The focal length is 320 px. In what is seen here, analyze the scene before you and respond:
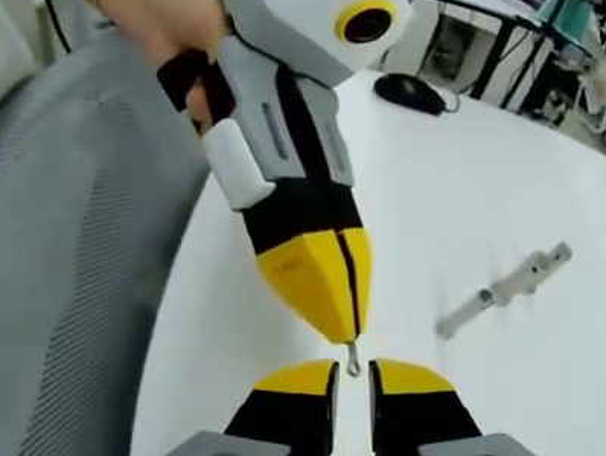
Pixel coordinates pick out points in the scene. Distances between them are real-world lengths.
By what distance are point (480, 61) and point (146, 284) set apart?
2.182m

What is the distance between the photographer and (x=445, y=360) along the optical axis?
217 millimetres

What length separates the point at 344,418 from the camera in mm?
188

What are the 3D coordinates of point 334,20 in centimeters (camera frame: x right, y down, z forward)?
(1.0, -8.4, 11.1)

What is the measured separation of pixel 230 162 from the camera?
0.362 feet

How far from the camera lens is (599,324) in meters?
0.238

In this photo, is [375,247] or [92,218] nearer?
[92,218]

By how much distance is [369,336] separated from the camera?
225 millimetres

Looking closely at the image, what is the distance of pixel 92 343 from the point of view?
199 mm

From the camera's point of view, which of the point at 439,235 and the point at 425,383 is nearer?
the point at 425,383

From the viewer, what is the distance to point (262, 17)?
0.340ft

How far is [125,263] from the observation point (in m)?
0.234

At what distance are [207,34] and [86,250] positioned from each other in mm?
179

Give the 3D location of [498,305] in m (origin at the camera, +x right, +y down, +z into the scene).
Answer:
(0.175, 0.073, 0.248)

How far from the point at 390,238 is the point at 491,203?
0.150 metres

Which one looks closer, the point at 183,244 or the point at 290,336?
the point at 290,336

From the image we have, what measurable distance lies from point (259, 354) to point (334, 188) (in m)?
0.132

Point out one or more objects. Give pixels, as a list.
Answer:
- cotter pin [354,360]
